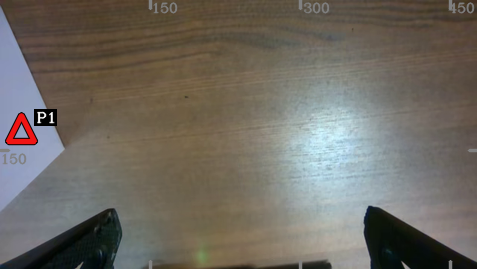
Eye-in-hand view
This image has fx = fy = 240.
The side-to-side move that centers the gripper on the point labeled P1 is 6.7 inches to the left.
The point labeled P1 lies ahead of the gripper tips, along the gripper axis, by 4.0 inches.
